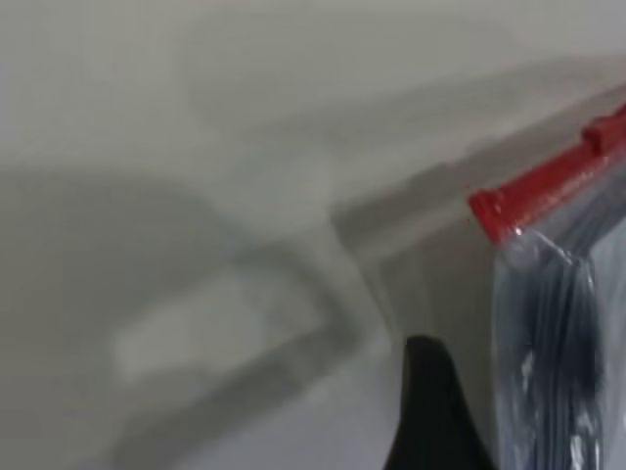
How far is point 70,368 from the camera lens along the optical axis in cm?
13.1

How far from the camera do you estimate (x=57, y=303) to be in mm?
131

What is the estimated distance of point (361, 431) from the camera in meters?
0.165

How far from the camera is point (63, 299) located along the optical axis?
0.131m

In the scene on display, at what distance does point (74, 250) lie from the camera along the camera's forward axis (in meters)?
0.133

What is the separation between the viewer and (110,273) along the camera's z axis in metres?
0.136

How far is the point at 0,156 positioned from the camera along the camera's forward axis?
12.7cm

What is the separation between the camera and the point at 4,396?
0.407 feet

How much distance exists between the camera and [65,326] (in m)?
0.131
